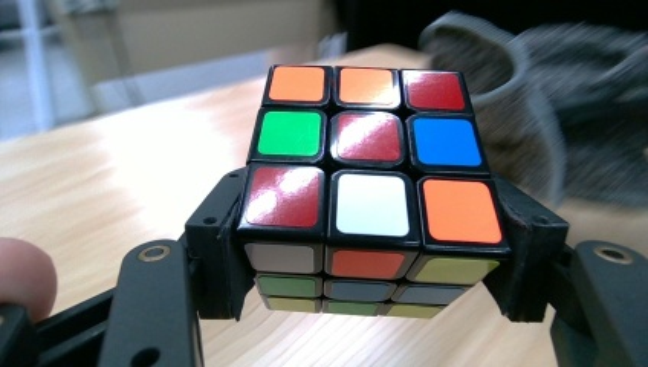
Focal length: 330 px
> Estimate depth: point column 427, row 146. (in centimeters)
8 centimeters
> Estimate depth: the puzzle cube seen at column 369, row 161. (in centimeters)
8 centimeters
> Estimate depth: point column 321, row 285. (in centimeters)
9 centimeters
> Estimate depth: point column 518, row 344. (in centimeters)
19 centimeters
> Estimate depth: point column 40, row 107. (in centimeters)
146 centimeters
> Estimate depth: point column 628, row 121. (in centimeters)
17 centimeters
